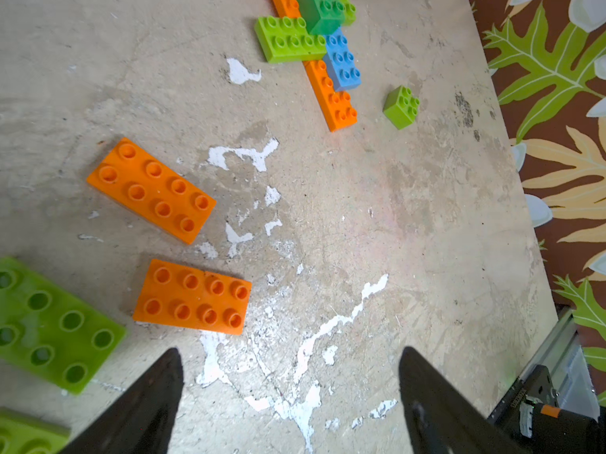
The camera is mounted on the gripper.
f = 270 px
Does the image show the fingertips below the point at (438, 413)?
no
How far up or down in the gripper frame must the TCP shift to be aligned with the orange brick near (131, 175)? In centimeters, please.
3.7 up
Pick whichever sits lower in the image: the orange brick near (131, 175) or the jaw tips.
the jaw tips
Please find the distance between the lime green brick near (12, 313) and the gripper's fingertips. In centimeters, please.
12.7
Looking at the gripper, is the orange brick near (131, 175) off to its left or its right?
left
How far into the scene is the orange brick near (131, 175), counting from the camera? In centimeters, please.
15.3
